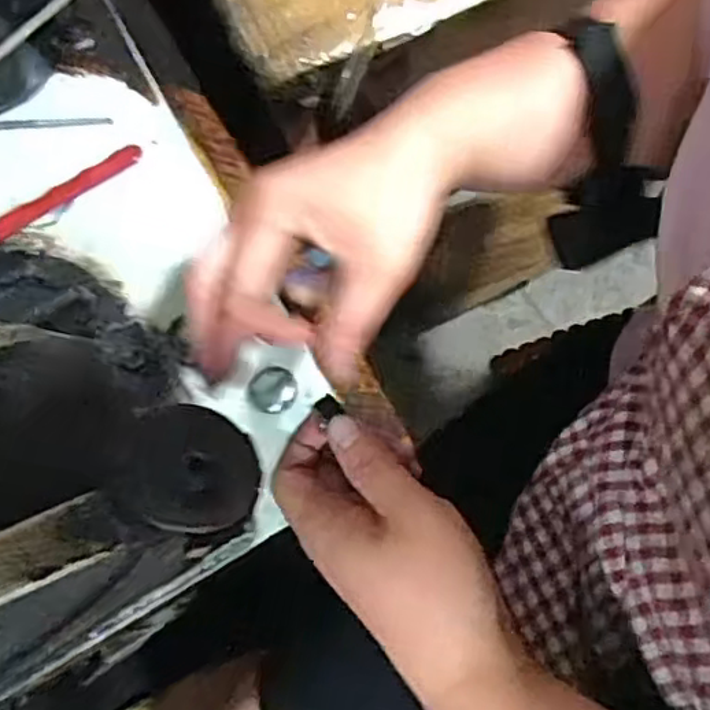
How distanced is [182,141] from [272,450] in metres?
0.20

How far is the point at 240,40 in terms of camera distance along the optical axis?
44.6 centimetres

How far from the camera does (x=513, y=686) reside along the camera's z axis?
0.29 meters

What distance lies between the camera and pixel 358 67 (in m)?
0.45

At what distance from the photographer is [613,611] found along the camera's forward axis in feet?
1.19

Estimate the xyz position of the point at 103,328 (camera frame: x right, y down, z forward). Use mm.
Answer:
(-133, -18, 431)

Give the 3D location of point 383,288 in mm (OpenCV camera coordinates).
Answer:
(14, -31, 327)

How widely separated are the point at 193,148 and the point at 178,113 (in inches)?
1.20

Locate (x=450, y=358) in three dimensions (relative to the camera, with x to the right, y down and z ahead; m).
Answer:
(0.149, -0.003, 1.150)

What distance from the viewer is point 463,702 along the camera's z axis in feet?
0.96

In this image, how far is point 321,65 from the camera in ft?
1.45

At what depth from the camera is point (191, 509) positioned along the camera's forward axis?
10.15 inches

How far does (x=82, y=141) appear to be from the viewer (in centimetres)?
47.2

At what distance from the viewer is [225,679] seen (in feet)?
1.89
